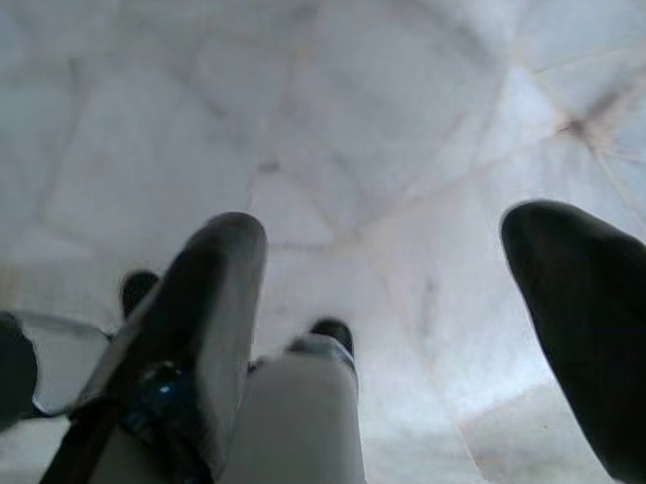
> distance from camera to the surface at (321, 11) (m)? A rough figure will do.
The depth is 0.64 m.
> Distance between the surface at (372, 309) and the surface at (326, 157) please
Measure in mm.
About 229 mm apart.
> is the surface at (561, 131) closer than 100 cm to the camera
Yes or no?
yes
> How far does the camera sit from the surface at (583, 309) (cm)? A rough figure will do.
I'd estimate 7 cm.
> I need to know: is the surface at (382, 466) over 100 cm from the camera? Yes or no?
no
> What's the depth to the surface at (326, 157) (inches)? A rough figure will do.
Somewhere near 25 in.
